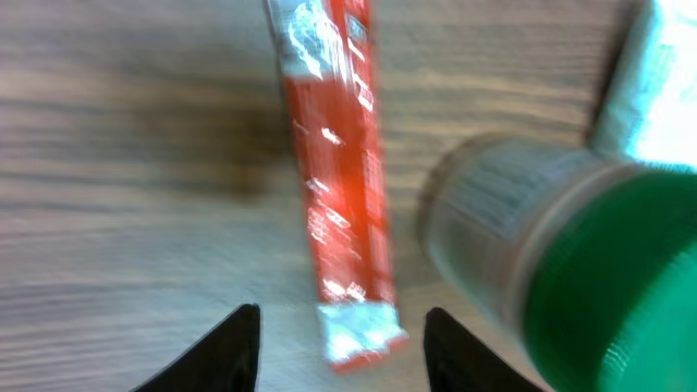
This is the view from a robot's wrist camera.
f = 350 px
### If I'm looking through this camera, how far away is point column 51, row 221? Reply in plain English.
From the lens, point column 51, row 221 is about 112 mm away.

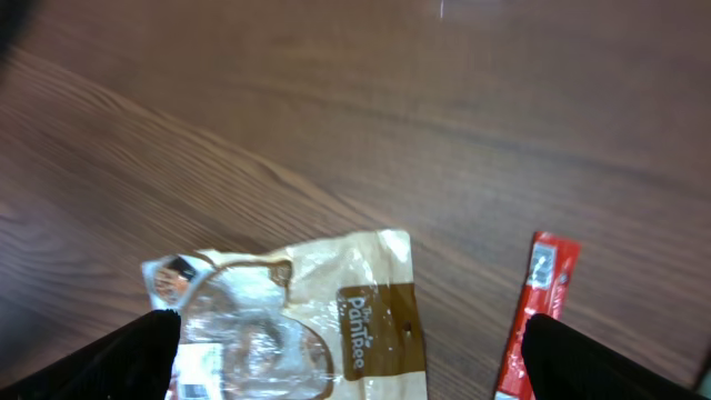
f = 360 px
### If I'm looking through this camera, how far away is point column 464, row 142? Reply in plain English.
From the lens, point column 464, row 142 is about 309 mm away.

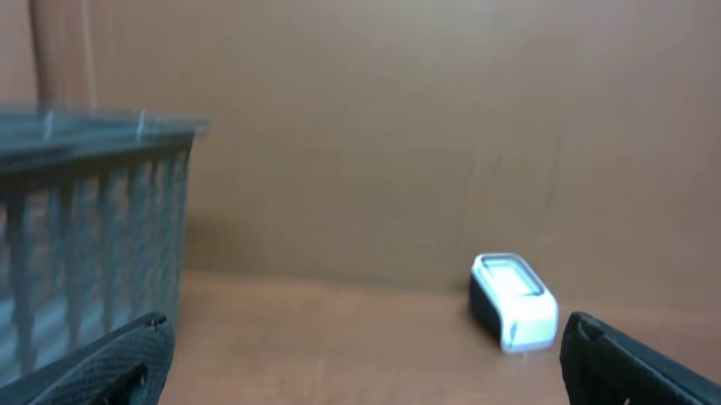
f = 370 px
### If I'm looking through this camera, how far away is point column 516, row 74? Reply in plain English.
From the lens, point column 516, row 74 is about 575 mm away.

